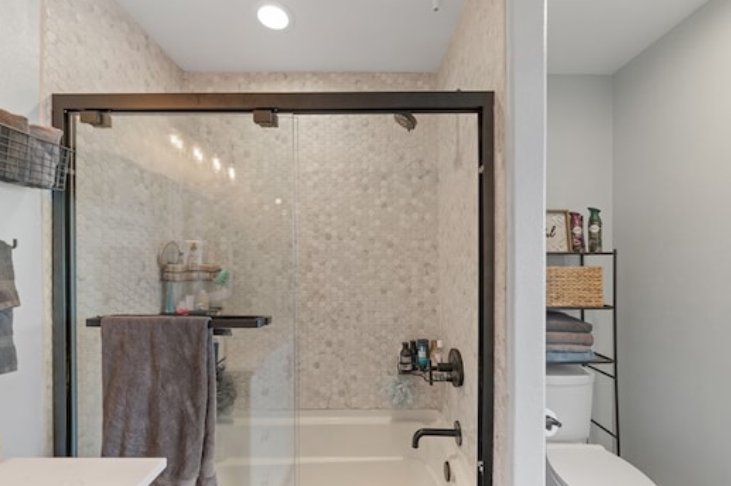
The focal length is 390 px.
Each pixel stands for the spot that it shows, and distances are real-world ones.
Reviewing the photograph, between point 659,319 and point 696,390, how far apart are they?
14.4 inches

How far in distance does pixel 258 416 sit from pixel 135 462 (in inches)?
27.1

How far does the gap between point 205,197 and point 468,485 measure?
4.93 ft

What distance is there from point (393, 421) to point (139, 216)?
1640 mm

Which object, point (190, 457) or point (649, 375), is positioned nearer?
point (190, 457)

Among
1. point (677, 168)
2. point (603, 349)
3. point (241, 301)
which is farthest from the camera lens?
point (603, 349)

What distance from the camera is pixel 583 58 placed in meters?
2.19

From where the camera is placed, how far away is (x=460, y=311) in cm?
176

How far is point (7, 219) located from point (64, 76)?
1.92ft

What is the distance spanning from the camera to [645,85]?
6.95ft

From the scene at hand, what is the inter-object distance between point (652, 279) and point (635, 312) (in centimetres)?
24

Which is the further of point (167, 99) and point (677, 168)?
point (677, 168)

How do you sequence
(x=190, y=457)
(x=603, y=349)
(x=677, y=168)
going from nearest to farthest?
(x=190, y=457) < (x=677, y=168) < (x=603, y=349)

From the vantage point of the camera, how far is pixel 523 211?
112 centimetres

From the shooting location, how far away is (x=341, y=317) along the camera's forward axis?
2246 mm

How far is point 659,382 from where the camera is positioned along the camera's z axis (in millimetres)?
2019

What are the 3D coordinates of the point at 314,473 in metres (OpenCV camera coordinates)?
(-0.25, 1.12, 1.86)

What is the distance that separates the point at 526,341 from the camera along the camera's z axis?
3.67 feet

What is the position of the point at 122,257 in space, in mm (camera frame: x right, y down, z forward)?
(-964, 60, 1540)

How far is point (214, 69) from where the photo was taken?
2.39 m

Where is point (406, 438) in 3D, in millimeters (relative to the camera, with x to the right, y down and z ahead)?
(222, 1058, 2076)

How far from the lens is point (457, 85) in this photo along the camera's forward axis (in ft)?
6.14
